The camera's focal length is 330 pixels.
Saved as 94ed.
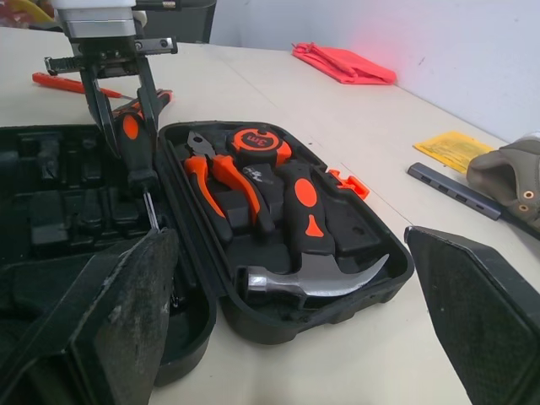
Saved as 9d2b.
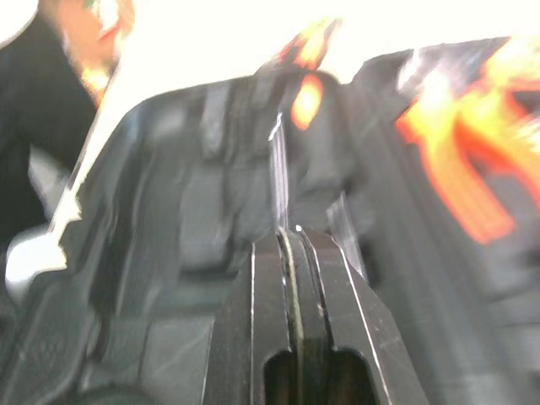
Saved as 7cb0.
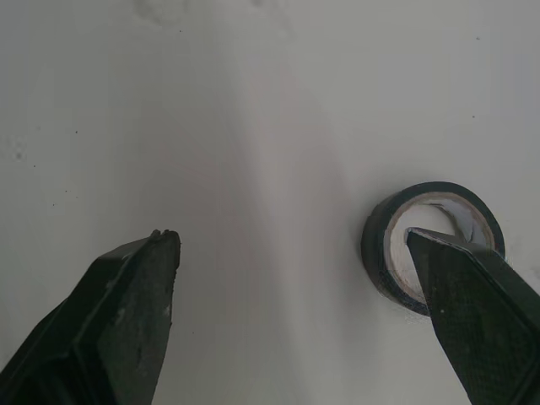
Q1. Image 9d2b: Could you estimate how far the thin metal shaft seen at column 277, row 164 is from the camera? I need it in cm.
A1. 16.6 cm.

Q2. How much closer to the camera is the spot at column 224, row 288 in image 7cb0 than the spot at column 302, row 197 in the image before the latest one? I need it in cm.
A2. 2.7 cm.

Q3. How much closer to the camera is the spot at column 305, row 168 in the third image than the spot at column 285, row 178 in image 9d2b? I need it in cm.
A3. 3.1 cm.

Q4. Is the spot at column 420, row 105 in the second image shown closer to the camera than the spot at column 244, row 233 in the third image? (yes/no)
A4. No.

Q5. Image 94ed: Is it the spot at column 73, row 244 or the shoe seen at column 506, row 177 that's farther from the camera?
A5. The shoe seen at column 506, row 177.

